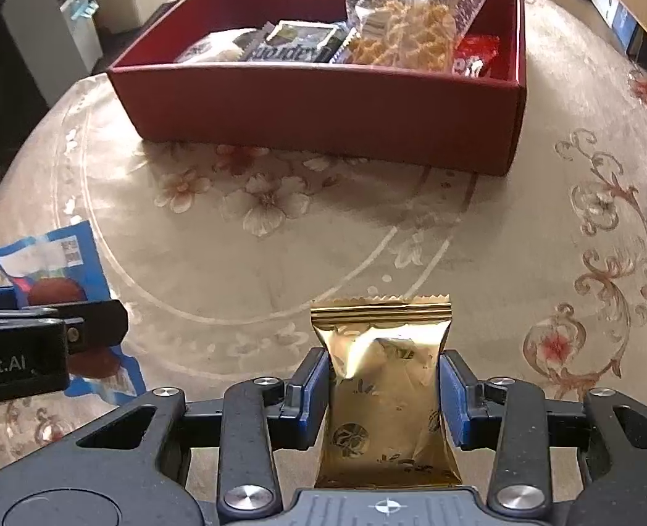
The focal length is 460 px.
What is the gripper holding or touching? The gripper has a shiny gold packet between its fingers.
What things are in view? A red box of packaged snacks, a gold packet, a blue packet, black gripper parts and a floral-patterned tablecloth are in view.
What is the Euclidean distance between the gold packet near (386, 394) and the surface at (199, 252) (cm)? No need to be exact. 17 cm
What's the distance from my viewpoint to the pale packet near (216, 49) (cm)? No need to be exact. 31 cm
Of the gold packet near (386, 394) and the red wrapper near (475, 55), which one is farther from the camera? the red wrapper
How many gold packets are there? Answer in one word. One
